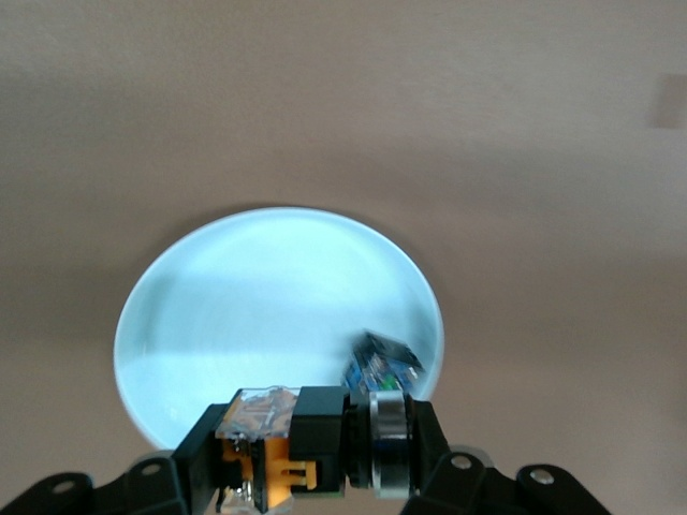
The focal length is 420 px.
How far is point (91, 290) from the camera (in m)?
0.22
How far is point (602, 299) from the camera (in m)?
0.28
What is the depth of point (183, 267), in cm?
22.1
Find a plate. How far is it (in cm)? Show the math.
Location: (261, 300)
Edge pixels: (114, 348), (429, 287)
Apparent span = √((429 - 114)² + (348 - 287)²) = 321 px
Actual span ≈ 17.2 cm
Distance from the camera = focal length · actual span / apparent span = 420 · 17.2 / 321 = 22.5 cm
